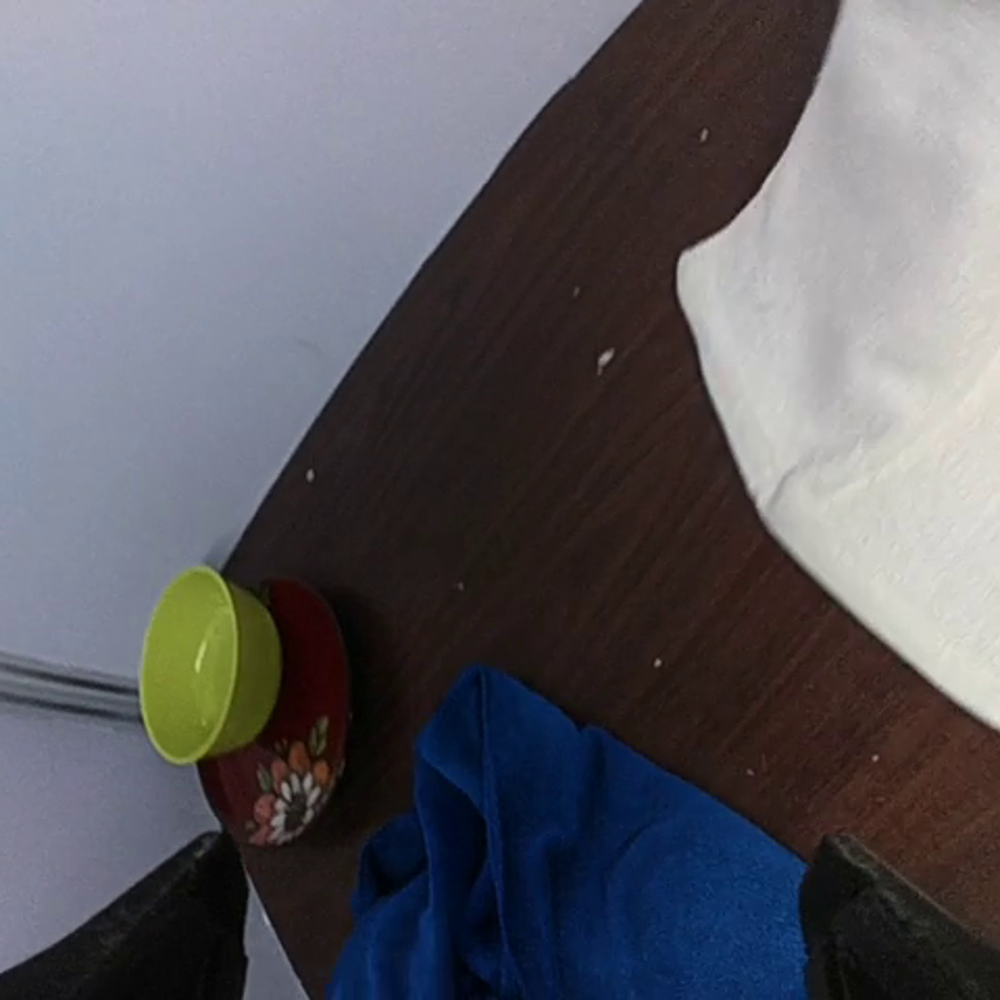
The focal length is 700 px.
Is the blue towel seen at column 551, row 869 farther than 80 mm from the gripper's fingertips by straight-line distance? Reply YES or NO. Answer: YES
Taking the red floral plate seen at column 269, row 790 as reference, does the blue towel seen at column 551, row 869 lie to the right or left of it in the picture? Answer: right
compared to the red floral plate seen at column 269, row 790, is the blue towel seen at column 551, row 869 farther from or closer to the camera? Answer: closer
